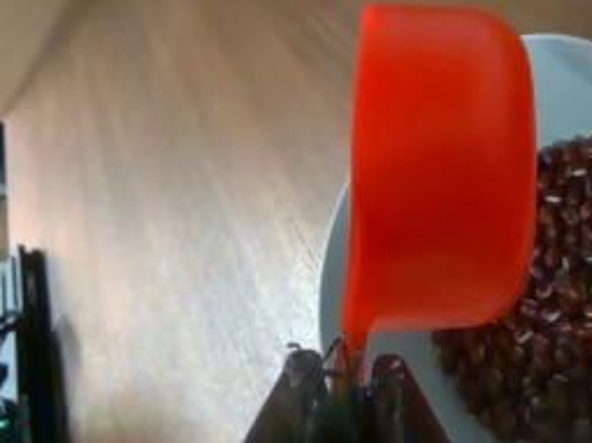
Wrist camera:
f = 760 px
The picture puts the scoop at a depth of 10.0 centimetres.
Tip to tip, the scoop measures about 4.6 centimetres.
The span of the scoop from edge to edge is 2.5 centimetres.
